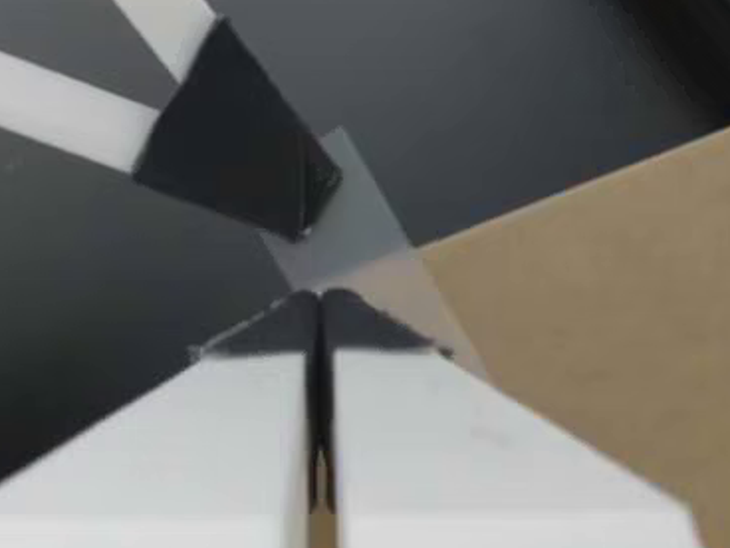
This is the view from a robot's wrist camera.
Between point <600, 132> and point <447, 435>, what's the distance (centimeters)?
They're about 30.9 cm apart.
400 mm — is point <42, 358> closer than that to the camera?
yep
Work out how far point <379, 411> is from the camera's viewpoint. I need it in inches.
I'd say 3.4 in.
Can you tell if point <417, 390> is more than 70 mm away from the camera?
yep
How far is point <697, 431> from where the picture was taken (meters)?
Roughly 0.195 m from the viewpoint.
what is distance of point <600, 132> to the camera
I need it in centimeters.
I'd say 37.9 cm.
